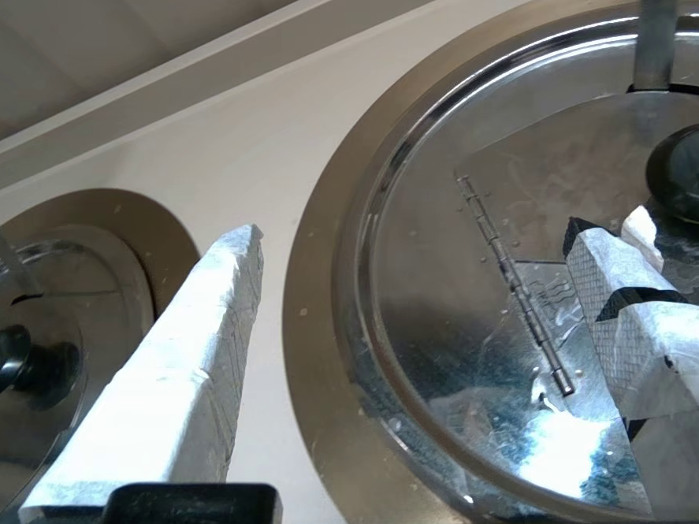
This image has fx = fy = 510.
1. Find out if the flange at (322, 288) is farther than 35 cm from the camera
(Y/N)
N
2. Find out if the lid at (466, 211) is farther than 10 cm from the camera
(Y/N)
Y
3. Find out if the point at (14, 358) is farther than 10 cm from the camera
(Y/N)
Y
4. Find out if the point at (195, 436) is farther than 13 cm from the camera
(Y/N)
N
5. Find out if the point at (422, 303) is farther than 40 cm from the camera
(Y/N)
N
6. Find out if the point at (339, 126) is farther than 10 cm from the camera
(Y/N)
Y
